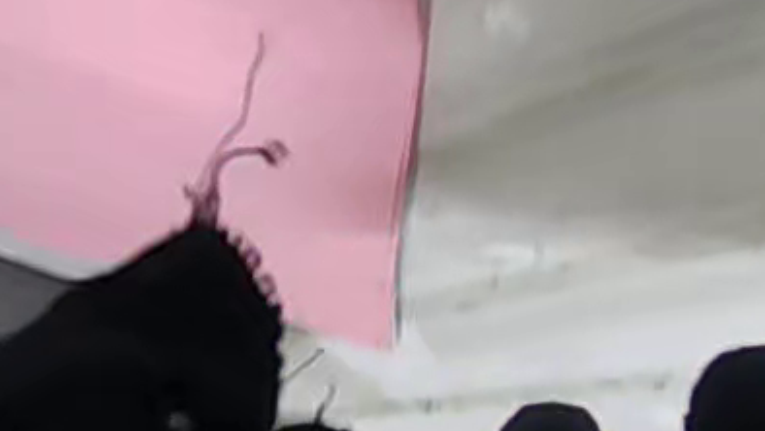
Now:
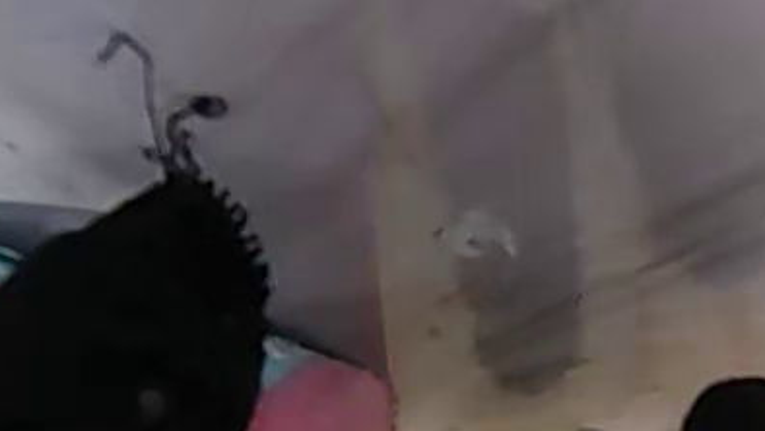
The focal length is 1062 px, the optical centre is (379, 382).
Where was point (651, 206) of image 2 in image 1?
[612, 30]
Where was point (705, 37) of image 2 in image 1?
out of view
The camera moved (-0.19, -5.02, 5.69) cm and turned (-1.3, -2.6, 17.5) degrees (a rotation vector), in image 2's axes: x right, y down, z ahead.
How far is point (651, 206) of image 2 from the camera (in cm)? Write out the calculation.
Same point in image 1: (612, 30)
Lens distortion: small
Corrected for the turn = (612, 30) rotated by (1.3, 2.6, -17.5) degrees = (542, -62)
Shift in y = -62 - 206 = -268 px
Pixels from centre = -62 - 382 = -444 px
Depth = (focal length * move down - pixels from centre * move ahead) / shift = (1062 * (-5.02) - (-444) * 5.69) / (-268) = (-5331.24 - (-2526.36)) / (-268) = -2804.88 / (-268) = 10.5 cm
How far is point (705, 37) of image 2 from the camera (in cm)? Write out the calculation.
Same point in image 1: out of view, so can't triangulate
Depth ~ 8.2 cm
